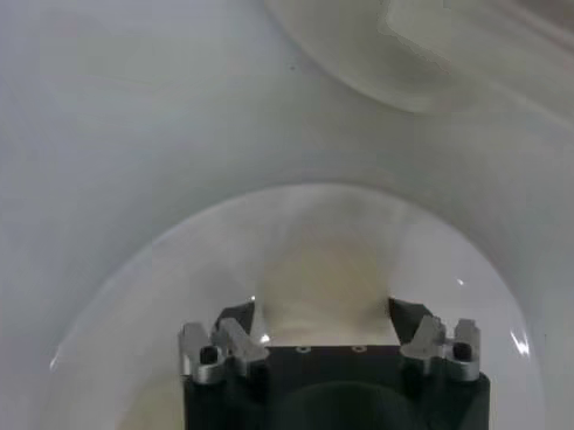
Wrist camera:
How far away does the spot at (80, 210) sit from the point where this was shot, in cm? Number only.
22.4
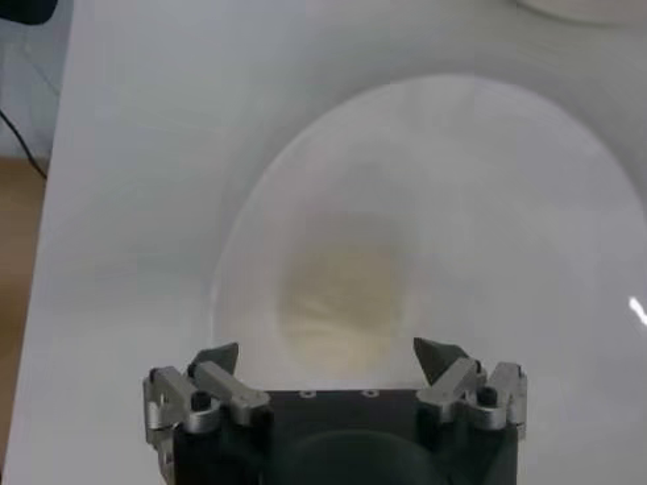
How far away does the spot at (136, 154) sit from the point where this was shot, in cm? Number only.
26.4
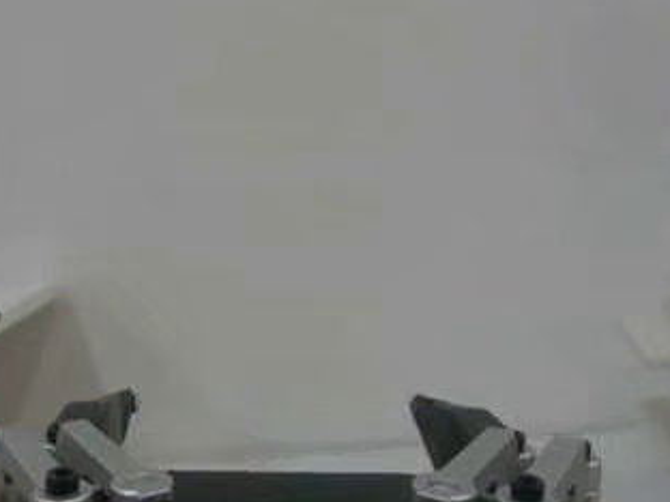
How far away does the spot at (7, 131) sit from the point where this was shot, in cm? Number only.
68.0
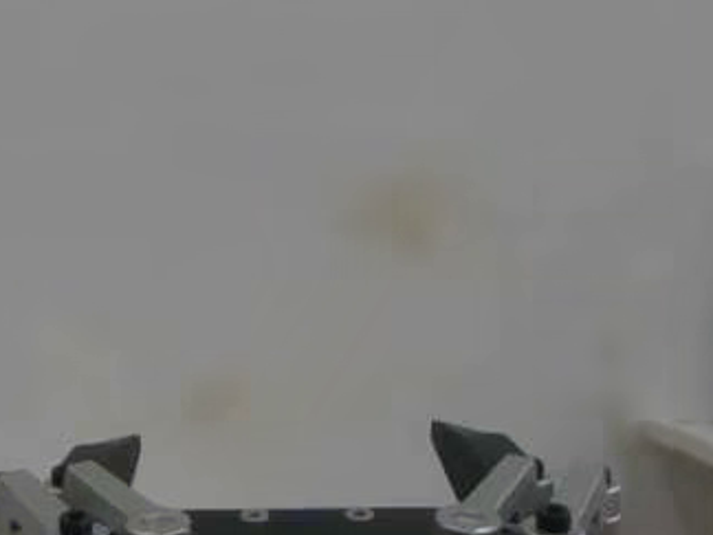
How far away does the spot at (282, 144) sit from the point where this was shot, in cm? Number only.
64.6
